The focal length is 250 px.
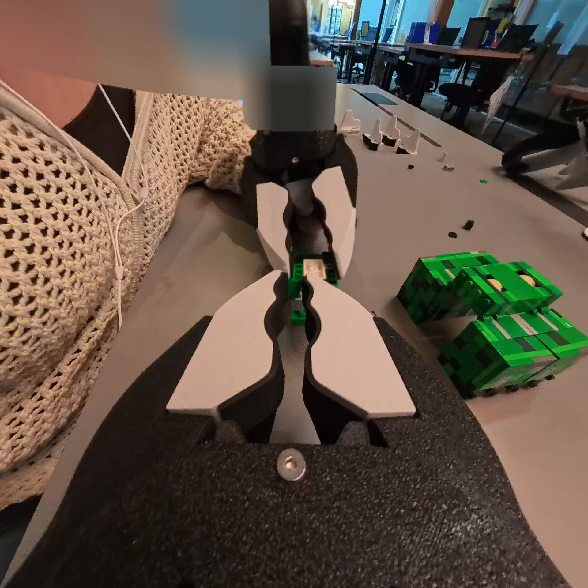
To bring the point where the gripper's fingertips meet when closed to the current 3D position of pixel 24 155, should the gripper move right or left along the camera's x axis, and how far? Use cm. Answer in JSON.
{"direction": "left", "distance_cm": 15.3}

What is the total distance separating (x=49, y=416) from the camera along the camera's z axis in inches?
7.30

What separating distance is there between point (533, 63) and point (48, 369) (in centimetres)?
410.2

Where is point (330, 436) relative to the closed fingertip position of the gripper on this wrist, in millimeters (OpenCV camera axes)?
(22, 96, 6)

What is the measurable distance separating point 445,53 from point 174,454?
358.8cm

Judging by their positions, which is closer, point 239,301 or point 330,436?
point 239,301

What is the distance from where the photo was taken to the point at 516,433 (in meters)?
0.157

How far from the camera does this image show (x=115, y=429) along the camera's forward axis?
0.058 m

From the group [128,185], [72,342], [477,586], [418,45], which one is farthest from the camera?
[418,45]

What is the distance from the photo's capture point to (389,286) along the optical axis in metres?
0.243

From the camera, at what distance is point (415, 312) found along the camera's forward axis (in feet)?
0.697

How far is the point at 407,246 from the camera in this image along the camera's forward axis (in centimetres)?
29.2

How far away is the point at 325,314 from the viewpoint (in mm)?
95

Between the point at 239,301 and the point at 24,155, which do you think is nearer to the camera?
the point at 239,301

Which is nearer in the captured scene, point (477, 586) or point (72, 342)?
point (477, 586)

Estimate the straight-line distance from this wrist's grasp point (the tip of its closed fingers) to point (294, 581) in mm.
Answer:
119

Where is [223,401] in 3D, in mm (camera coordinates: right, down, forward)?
(-18, 28, 65)

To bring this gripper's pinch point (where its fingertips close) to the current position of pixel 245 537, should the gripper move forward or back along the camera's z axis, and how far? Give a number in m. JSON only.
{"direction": "back", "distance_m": 0.103}

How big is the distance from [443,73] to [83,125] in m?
5.518

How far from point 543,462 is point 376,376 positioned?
0.165 m

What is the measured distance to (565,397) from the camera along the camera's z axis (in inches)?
6.90

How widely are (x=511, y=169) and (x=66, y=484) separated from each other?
702mm

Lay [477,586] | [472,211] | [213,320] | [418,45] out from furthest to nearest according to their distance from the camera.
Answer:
[418,45], [472,211], [213,320], [477,586]

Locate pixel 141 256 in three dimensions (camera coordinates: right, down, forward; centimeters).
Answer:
(-13.8, -3.4, 22.3)

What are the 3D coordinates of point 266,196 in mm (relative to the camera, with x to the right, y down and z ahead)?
(-23, -80, 204)

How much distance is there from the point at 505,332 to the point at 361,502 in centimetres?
16.2

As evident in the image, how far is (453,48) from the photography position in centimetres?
216.8
